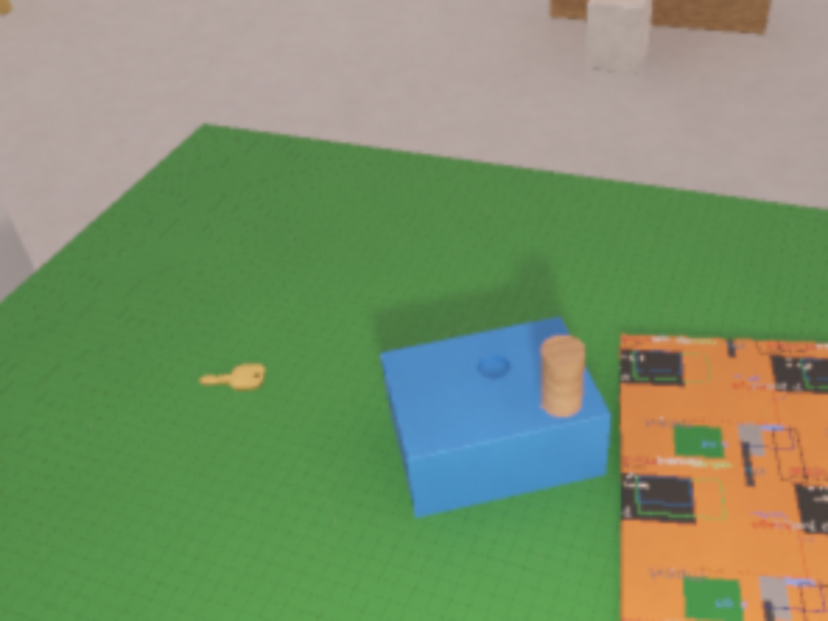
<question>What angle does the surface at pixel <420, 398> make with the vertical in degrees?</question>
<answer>around 90°</answer>
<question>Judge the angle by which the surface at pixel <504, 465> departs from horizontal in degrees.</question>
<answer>around 90°</answer>
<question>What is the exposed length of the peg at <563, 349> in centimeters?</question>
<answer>around 3 cm</answer>
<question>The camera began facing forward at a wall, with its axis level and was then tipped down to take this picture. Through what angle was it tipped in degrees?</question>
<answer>around 40°</answer>
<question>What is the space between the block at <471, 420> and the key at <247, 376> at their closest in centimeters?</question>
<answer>around 8 cm</answer>
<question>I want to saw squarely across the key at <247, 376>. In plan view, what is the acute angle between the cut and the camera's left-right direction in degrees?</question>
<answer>around 85°</answer>
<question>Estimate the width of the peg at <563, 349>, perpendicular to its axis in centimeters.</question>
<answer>around 2 cm</answer>
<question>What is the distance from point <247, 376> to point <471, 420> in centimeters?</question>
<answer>around 16 cm</answer>
